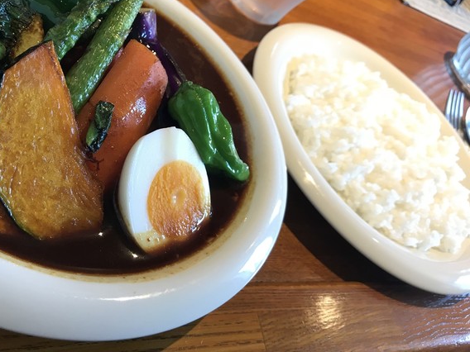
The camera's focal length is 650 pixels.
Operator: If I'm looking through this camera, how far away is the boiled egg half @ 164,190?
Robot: 0.295 m
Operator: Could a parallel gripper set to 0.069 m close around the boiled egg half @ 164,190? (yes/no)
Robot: yes
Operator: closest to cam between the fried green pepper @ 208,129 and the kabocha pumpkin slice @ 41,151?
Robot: the kabocha pumpkin slice
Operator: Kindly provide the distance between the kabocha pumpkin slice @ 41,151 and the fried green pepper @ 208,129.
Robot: 0.089 m
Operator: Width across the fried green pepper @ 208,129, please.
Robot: 0.020 m
